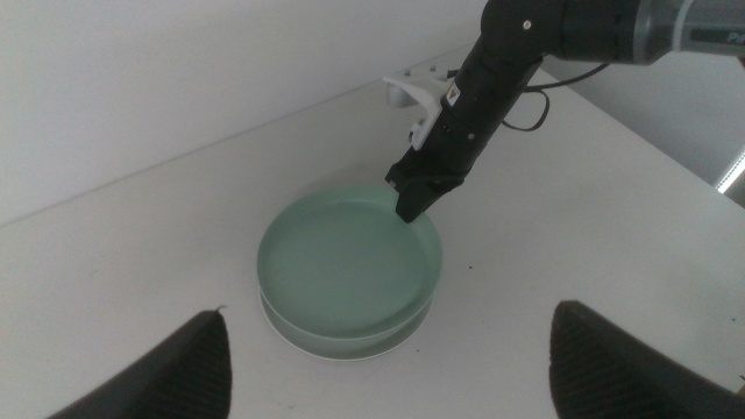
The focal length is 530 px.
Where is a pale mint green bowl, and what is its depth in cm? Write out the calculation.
Position in the image: (350, 263)
Edges: (257, 272), (439, 272)
Size in the image = 439 - 257 = 182 px
Physical size ≈ 19.0 cm
Depth = focal length * physical size / size in the image = 530 * 19.0 / 182 = 55.3 cm
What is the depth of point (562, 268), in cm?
59.9
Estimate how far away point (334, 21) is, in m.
0.69
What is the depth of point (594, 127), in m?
0.75
